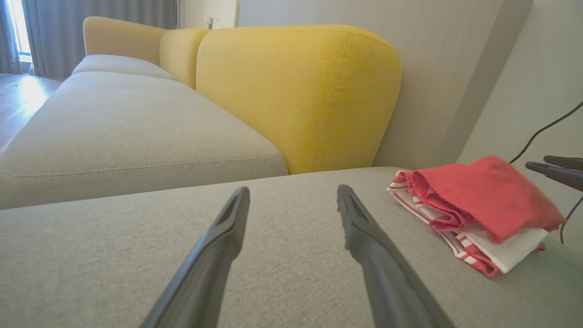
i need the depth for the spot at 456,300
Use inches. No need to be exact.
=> 8in.
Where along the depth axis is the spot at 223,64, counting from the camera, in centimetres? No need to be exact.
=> 98cm.
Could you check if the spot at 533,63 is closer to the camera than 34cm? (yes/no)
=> No.
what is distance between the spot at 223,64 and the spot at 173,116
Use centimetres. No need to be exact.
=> 53cm.
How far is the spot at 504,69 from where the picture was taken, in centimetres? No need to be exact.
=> 66cm.
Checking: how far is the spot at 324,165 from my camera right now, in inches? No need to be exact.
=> 24in.
